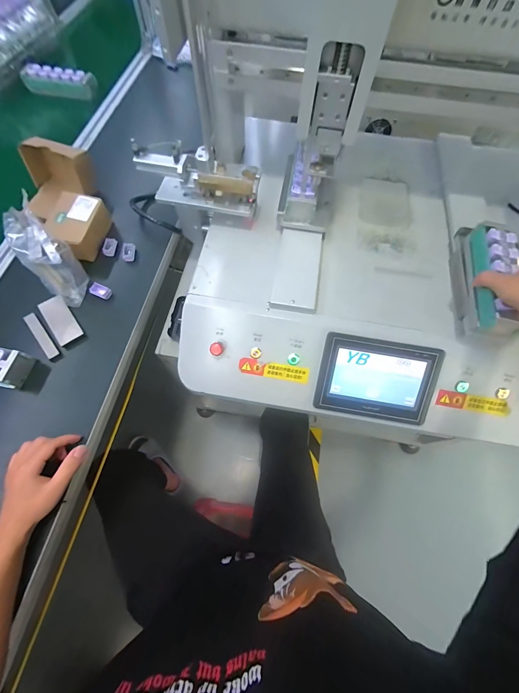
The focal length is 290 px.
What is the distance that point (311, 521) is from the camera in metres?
0.584

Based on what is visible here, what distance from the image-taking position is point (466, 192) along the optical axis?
65.2cm

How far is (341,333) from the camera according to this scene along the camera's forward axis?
503 millimetres

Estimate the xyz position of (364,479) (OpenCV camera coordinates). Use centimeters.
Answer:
(45.0, 57.0, 122.7)

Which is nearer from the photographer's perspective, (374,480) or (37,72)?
(37,72)

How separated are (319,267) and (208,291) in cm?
21.2

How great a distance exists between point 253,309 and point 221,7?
42.6 centimetres

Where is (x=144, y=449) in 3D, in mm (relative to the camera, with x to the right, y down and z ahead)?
(-439, 394, 1090)

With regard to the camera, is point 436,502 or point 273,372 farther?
point 436,502

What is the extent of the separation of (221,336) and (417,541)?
3.626 ft

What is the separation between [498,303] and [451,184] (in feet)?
1.321

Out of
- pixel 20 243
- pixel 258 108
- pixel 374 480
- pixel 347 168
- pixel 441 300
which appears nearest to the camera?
pixel 20 243

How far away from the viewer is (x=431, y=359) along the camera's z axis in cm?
49.2

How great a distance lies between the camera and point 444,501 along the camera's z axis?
1.039 m

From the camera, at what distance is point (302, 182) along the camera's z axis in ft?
1.745

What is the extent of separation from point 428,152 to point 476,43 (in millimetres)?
317

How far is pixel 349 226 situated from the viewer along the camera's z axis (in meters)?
0.594

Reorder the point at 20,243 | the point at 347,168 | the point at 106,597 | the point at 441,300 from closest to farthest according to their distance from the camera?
the point at 20,243, the point at 441,300, the point at 347,168, the point at 106,597

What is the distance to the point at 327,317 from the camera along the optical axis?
51.0 cm

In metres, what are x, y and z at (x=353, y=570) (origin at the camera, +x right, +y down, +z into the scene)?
(0.366, 0.871, 1.114)

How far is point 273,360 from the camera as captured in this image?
20.65 inches

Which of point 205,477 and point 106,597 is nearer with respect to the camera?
point 106,597

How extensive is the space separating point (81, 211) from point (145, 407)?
0.740 m
